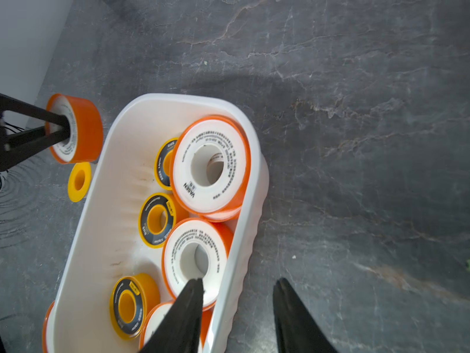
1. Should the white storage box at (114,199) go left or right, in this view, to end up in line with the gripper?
right
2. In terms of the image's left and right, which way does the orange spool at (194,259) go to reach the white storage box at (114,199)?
left
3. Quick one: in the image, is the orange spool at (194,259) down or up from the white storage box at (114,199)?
down
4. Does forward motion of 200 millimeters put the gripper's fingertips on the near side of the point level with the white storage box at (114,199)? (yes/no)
no
